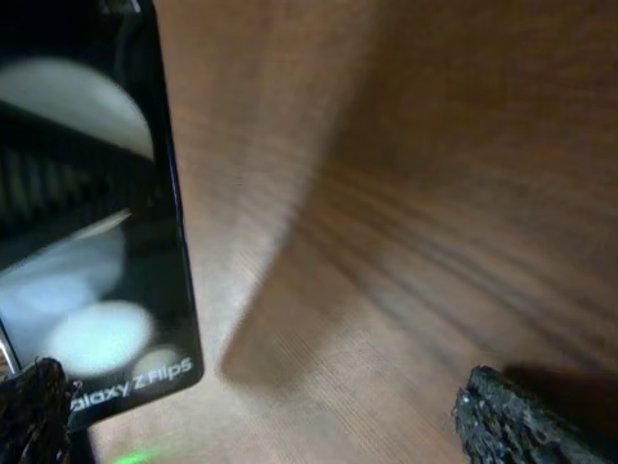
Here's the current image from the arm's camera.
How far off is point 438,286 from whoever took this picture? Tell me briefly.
Looks like 11 cm.

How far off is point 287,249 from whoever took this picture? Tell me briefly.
Approximately 16 cm.

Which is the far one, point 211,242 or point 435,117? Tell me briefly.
Point 211,242 is deeper.

